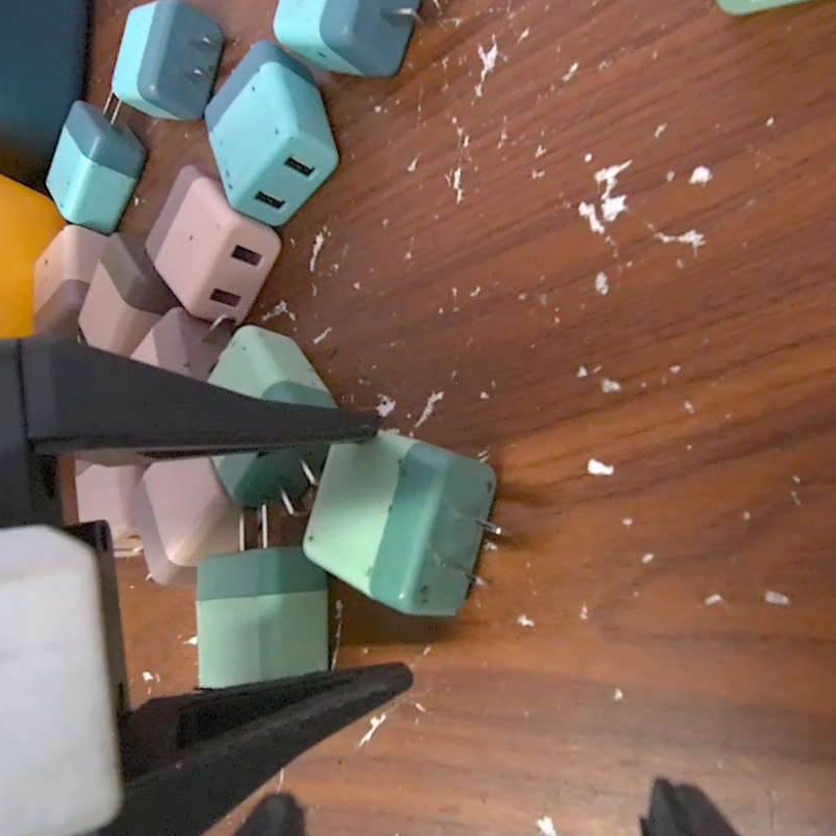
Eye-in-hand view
1. Edge to edge, how wide is the loose plug @ x=268, y=129? (Unit: cm)
4.7
2. the depth at the loose plug @ x=268, y=129? (Unit: cm)
25.1
